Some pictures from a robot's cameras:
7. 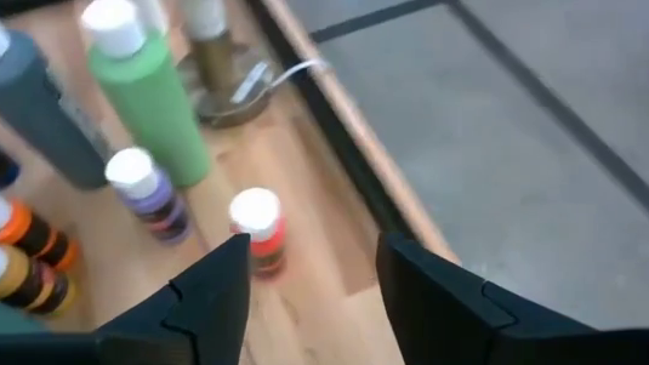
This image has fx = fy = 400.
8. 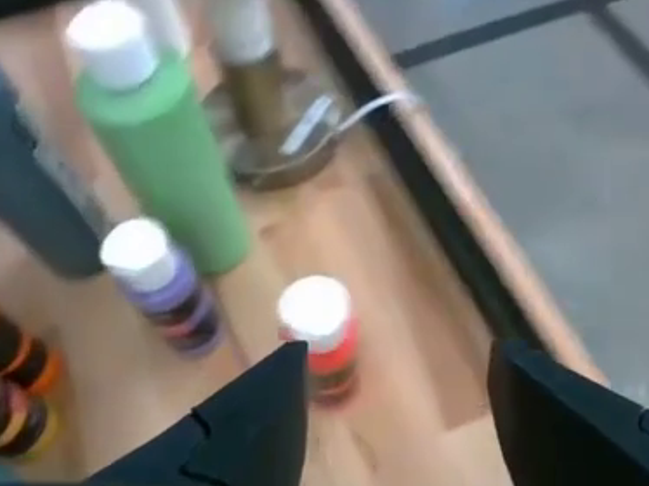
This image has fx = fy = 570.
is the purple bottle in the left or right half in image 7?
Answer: Left.
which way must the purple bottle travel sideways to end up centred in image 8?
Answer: Right.
